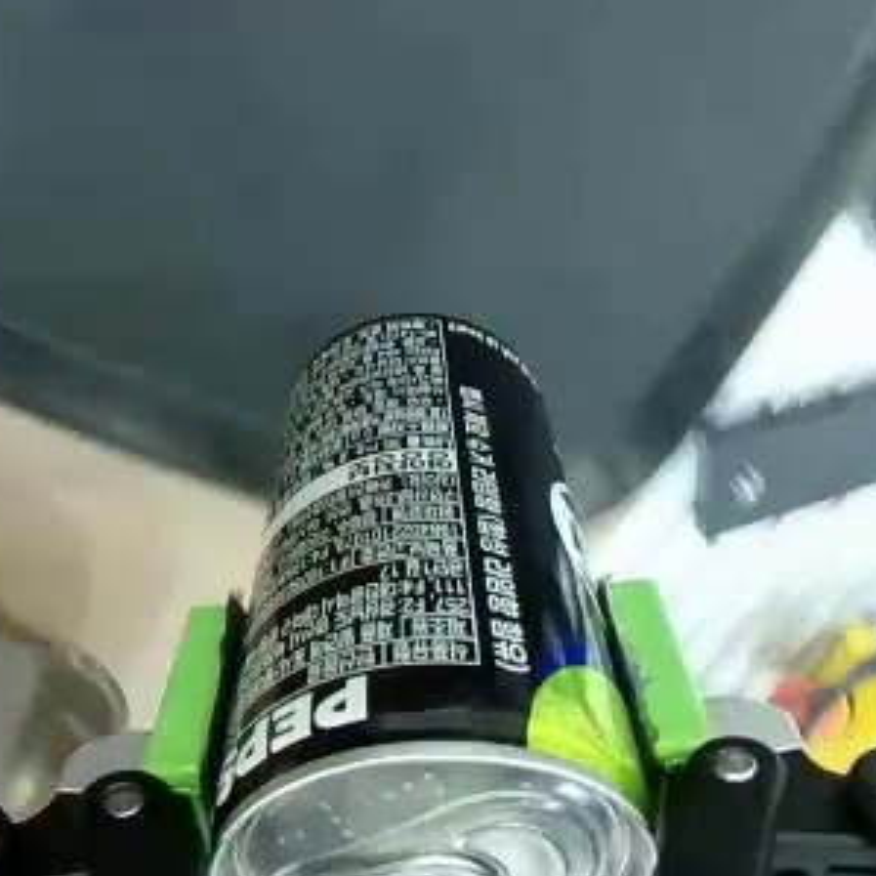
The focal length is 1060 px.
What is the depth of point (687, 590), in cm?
52.9
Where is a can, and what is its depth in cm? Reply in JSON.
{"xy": [432, 839], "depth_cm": 10.2}
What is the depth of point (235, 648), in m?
0.133
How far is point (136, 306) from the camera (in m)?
0.232
